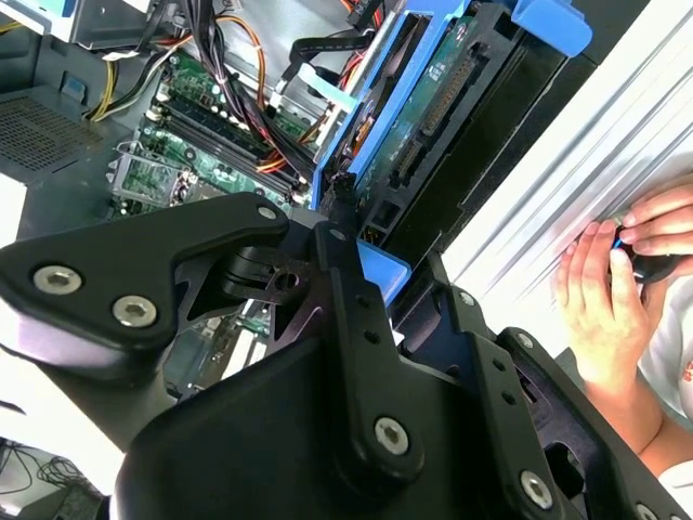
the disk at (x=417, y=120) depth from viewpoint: 122mm
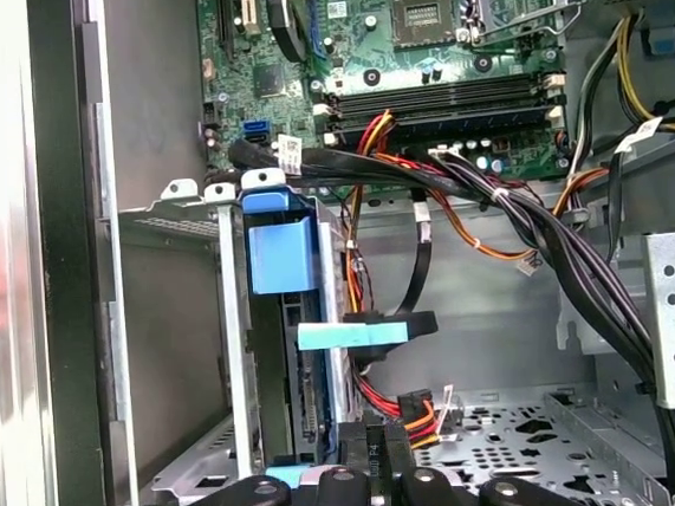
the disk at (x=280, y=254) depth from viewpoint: 180mm
